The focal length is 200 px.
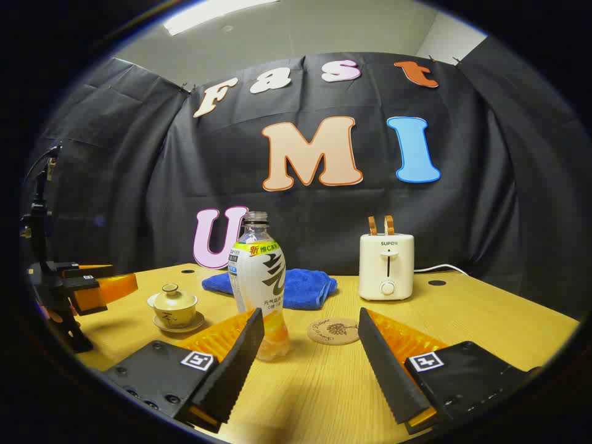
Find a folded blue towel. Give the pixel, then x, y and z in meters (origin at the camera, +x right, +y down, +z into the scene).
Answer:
(303, 287), at (0.016, 0.191, 0.483)

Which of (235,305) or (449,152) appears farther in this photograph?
(449,152)

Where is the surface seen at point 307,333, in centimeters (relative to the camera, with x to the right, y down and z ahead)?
(1.4, 20.5, 27.3)

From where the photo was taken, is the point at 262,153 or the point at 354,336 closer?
the point at 354,336

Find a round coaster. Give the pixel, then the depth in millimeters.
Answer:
[333,332], 271 millimeters

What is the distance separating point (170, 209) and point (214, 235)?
375mm

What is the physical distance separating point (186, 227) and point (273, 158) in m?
0.609

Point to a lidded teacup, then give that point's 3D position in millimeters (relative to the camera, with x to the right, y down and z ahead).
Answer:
(172,305), at (-196, 143, 239)

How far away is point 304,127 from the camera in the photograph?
0.737 metres

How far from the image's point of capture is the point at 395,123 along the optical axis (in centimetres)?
59.2

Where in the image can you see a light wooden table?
[475, 320]

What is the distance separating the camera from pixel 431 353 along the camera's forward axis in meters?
0.055

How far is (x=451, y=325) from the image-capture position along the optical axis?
0.690ft

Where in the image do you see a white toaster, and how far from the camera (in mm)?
(386, 267), 377 mm

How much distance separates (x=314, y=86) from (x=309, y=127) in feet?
0.988

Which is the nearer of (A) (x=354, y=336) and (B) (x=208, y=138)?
(A) (x=354, y=336)

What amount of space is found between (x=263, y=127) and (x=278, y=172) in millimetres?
282

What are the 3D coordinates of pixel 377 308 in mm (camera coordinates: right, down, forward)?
(168, 207, 353)

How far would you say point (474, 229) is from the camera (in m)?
0.477

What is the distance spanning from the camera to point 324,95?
0.713 meters

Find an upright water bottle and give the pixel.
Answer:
(260, 284)

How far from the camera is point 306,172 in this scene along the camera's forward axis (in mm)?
720

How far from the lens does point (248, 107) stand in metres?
0.855
